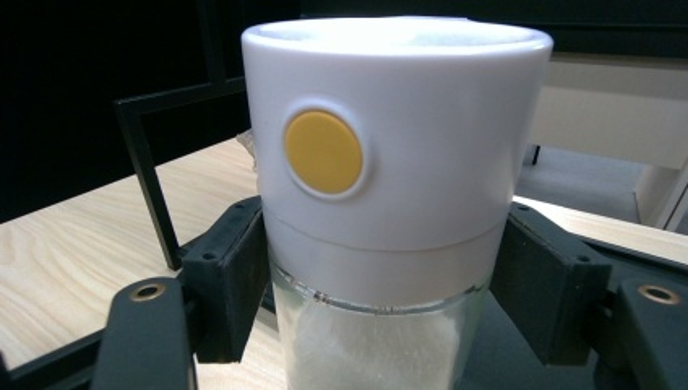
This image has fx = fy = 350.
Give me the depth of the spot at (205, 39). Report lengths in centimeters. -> Maybe 26.4 cm.
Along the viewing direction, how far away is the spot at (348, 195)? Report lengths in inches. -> It's about 2.0 in away.
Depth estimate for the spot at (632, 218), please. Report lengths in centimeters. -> Roughly 158.4 cm from the viewpoint.
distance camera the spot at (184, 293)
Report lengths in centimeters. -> The spot at (184, 293) sits about 6.4 cm away.
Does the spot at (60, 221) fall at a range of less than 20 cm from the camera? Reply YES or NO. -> NO
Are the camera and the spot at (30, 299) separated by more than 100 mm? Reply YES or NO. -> YES
